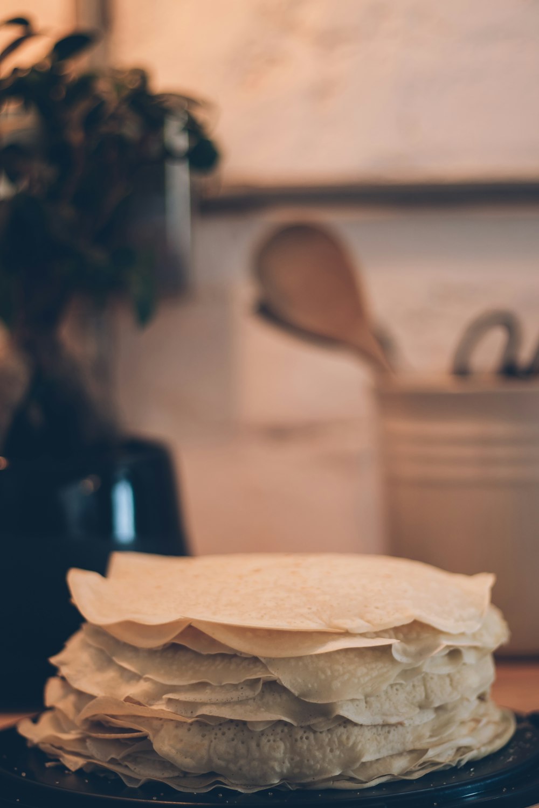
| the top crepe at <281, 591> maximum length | 187 mm |
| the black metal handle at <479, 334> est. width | 49 mm |
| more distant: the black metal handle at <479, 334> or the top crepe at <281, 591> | The black metal handle |
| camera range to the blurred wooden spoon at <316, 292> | 802 mm |
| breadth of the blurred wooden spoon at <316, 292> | 64 mm |
